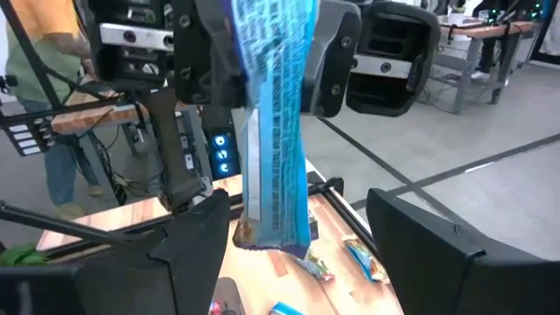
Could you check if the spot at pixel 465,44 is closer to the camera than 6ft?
No

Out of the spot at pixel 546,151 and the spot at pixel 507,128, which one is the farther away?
The spot at pixel 507,128

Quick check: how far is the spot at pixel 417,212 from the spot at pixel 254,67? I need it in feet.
0.2ft

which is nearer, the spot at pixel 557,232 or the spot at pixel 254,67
The spot at pixel 254,67

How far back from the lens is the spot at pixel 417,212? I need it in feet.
0.3ft

